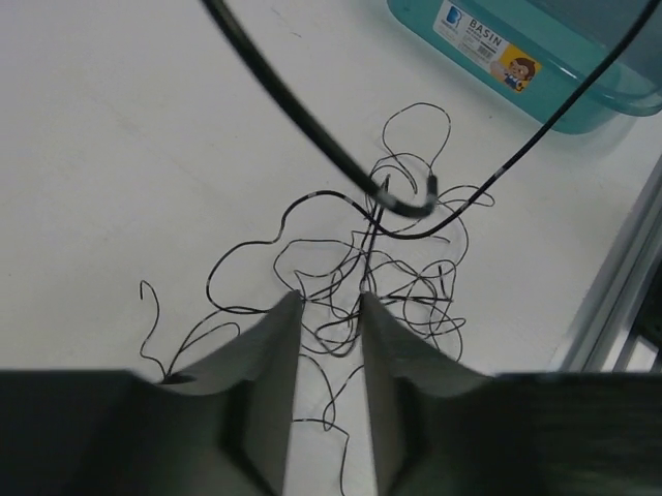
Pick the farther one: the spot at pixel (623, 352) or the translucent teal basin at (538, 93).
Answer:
translucent teal basin at (538, 93)
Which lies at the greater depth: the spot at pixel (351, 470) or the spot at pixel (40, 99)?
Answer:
spot at pixel (40, 99)
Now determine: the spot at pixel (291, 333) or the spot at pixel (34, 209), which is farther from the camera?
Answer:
spot at pixel (34, 209)
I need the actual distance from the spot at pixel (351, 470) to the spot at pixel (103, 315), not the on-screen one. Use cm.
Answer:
22.6
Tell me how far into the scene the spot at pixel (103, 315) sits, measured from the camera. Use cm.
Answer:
32.0
